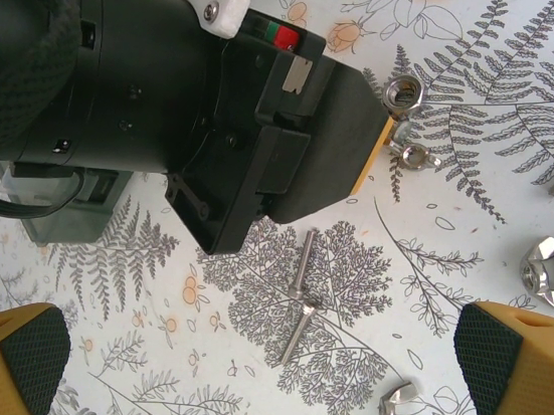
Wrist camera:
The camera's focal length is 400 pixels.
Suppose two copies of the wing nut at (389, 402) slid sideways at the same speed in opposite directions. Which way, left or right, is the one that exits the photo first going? right
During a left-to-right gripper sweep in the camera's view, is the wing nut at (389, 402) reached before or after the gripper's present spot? after
